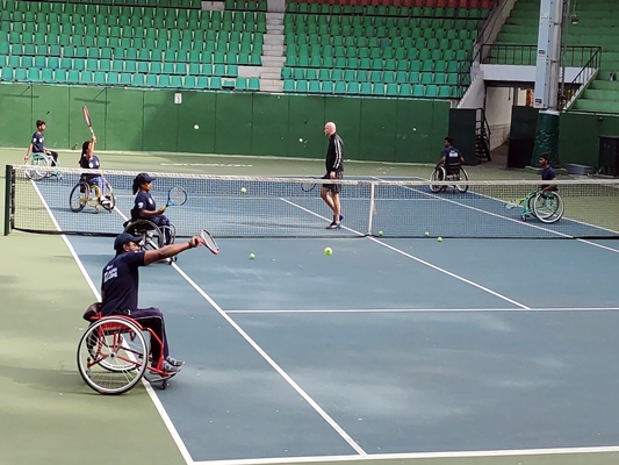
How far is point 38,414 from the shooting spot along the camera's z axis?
8826 mm

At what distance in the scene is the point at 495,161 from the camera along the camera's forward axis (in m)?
37.0

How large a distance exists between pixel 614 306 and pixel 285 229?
7.17m

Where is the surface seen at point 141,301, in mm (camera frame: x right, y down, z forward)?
(-2007, 824, 13163)

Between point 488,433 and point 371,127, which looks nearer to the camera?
point 488,433

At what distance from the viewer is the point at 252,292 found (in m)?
14.2

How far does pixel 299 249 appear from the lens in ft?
58.2

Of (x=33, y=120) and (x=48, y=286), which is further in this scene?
(x=33, y=120)

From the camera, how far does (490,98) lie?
38.9 metres

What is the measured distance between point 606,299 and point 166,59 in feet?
81.3

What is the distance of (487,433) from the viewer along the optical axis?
29.0 ft

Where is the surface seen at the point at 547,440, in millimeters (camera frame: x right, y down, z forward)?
(1877, 1634, 8720)

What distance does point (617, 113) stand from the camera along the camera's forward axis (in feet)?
104

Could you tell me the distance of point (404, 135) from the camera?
1409 inches

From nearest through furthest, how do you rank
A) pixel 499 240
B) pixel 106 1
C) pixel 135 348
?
1. pixel 135 348
2. pixel 499 240
3. pixel 106 1

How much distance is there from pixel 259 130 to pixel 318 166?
133 inches

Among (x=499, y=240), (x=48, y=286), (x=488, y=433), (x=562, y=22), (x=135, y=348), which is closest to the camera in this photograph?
(x=488, y=433)

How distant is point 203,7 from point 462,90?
956 cm

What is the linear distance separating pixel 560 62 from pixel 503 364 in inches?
921

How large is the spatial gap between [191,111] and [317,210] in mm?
13790

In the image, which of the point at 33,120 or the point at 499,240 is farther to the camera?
the point at 33,120

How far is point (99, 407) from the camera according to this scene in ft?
29.9

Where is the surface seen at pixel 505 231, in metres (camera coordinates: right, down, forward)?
(3.67, -0.01, 20.69)
